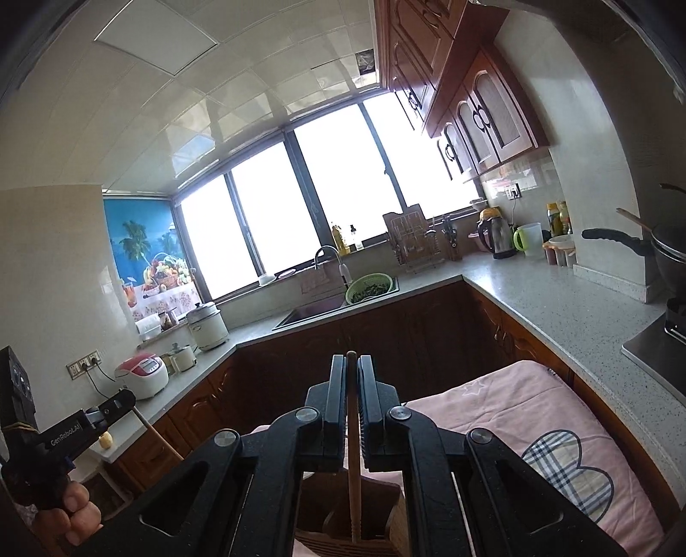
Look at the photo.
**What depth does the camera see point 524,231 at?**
Approximately 100.1 centimetres.

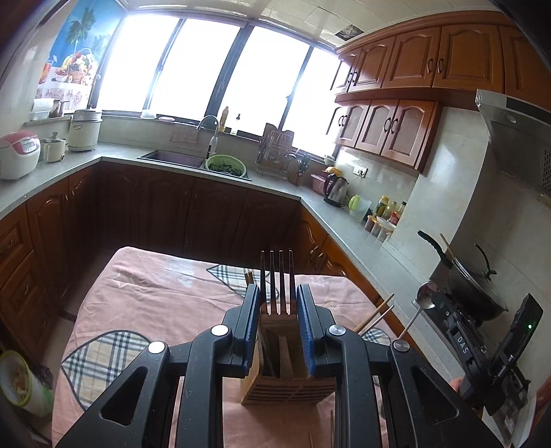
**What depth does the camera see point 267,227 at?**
Approximately 162.3 centimetres.

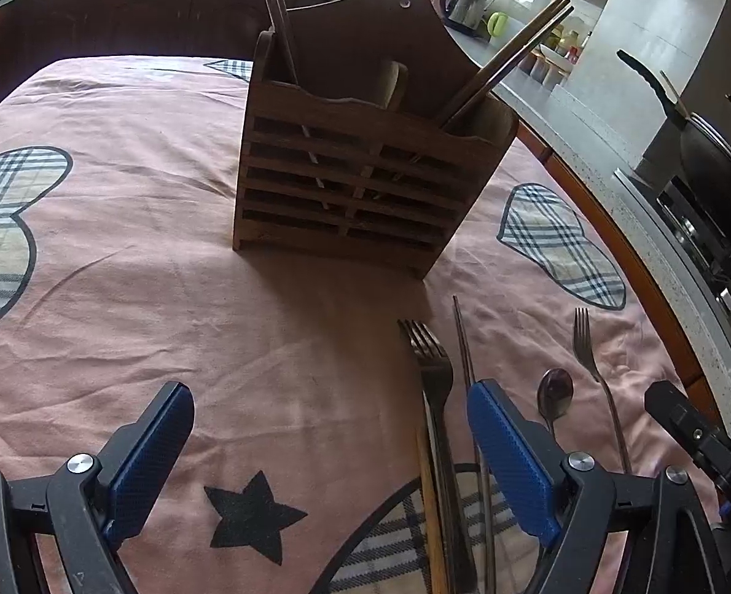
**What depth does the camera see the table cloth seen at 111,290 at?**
Approximately 19.1 centimetres.

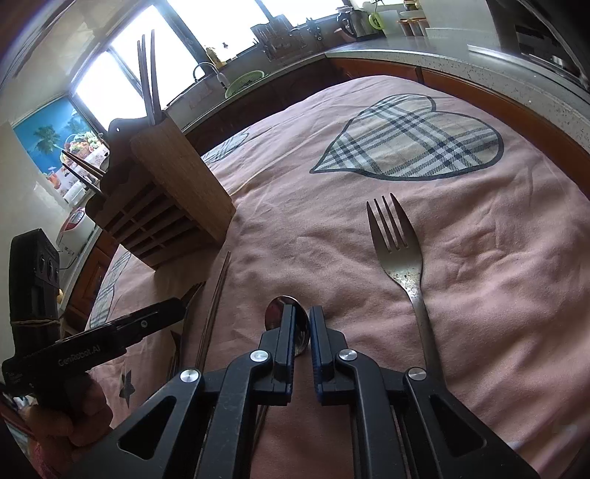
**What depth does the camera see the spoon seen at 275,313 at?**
Approximately 12.9 centimetres.

